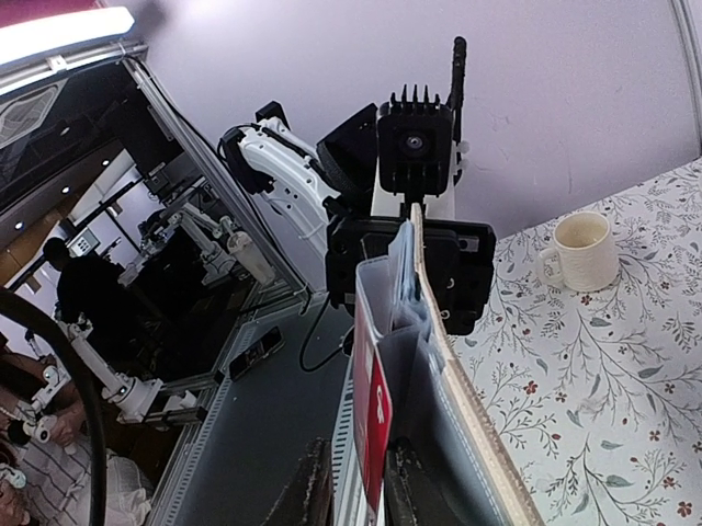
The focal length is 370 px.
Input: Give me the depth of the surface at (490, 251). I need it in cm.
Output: 21.5 cm
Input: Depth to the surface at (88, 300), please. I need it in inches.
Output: 97.1 in
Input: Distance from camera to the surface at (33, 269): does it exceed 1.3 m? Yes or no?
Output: yes
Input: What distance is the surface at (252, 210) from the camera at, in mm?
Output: 824 mm
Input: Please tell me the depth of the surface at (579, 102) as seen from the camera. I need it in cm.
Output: 57.6 cm
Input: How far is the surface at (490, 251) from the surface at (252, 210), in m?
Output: 0.691 m
